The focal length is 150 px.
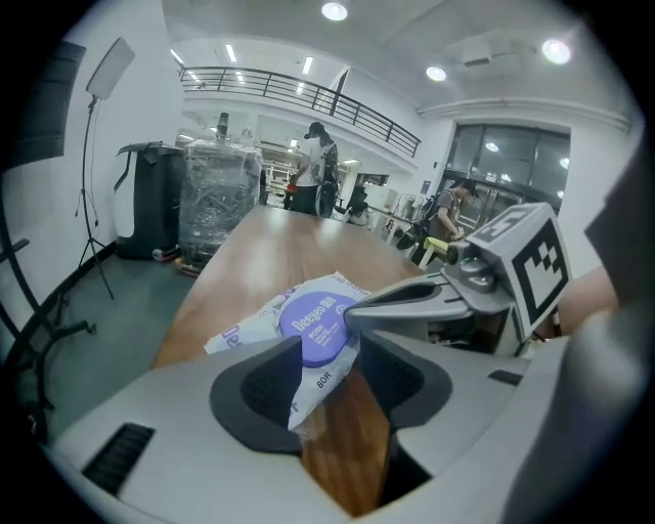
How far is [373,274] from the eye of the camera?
35.0 cm

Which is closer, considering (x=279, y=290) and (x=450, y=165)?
(x=279, y=290)

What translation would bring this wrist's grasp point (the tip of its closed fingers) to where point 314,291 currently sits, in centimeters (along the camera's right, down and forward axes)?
(-2.6, -1.4, 8.3)

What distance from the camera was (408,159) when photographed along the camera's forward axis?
169.49 inches

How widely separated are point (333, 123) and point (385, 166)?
8.448 ft

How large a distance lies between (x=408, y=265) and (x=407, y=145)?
604.1 centimetres

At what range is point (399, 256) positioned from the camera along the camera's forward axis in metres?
0.551

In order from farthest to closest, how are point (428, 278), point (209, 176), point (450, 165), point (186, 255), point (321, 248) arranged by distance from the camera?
point (450, 165) → point (186, 255) → point (209, 176) → point (321, 248) → point (428, 278)

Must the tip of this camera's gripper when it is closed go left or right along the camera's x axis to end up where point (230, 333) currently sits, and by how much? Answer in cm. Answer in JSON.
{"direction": "left", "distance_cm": 9.2}

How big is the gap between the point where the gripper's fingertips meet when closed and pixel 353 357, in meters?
0.052

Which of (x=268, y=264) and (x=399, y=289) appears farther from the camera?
(x=268, y=264)

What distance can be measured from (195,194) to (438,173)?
583.0 centimetres

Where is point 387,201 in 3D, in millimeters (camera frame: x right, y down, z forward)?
(2135, -2160, 5215)

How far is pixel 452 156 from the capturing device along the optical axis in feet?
11.780

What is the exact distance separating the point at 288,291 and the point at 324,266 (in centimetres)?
14.5

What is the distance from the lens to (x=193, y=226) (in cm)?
87.9

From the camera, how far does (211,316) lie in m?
0.140

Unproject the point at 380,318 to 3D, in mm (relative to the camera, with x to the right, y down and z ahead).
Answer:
(40, 46, 113)

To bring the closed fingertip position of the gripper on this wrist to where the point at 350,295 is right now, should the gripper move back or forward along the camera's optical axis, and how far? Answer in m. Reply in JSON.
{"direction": "forward", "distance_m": 0.105}

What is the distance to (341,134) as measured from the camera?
348.1 centimetres

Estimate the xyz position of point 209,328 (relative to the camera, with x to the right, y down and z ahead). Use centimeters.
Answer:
(-12.3, 7.0, 12.8)

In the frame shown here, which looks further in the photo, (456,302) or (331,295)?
(331,295)

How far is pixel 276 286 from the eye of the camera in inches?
8.83

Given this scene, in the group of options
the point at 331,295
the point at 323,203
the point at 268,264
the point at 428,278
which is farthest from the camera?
the point at 323,203

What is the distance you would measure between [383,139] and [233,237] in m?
5.576

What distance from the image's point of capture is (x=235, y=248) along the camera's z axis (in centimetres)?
28.1
